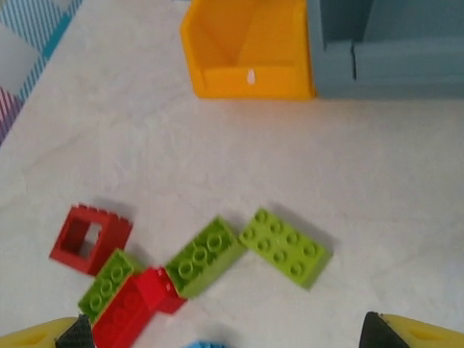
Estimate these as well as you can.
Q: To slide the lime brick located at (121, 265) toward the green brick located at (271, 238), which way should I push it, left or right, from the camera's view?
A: right
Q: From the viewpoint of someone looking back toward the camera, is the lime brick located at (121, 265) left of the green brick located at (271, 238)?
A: no
